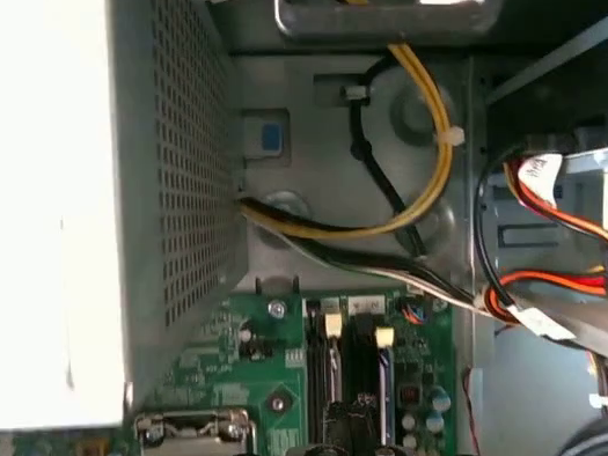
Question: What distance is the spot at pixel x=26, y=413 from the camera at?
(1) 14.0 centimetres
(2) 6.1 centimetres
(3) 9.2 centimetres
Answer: 2

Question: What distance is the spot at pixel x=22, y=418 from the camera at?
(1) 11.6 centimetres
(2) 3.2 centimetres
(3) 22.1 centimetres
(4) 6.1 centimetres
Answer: 4

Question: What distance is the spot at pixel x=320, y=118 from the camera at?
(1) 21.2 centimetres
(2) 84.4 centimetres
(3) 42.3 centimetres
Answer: 1

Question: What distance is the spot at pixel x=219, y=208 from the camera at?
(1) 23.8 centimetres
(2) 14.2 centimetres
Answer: 2

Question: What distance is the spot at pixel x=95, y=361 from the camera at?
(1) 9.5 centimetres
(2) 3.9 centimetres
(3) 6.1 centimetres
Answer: 3

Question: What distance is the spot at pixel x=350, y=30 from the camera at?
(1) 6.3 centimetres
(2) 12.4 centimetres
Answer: 1

